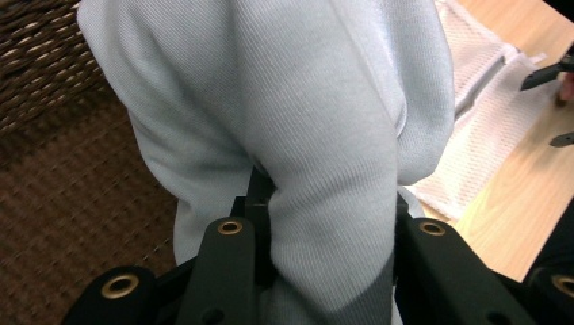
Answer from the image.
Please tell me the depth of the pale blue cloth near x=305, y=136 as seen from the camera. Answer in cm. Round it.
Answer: ~7 cm
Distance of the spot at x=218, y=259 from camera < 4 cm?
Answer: No
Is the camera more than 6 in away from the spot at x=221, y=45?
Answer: No
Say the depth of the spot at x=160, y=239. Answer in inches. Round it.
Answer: ~11 in
